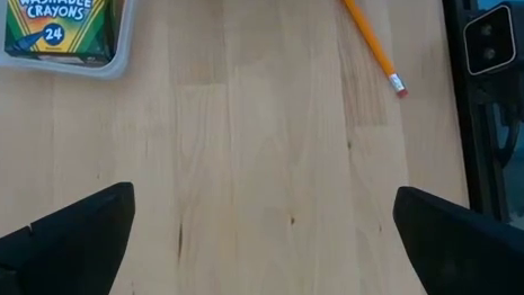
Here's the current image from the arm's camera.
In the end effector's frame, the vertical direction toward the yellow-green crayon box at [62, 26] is up.
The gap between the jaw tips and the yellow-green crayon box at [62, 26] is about 22.4 cm.
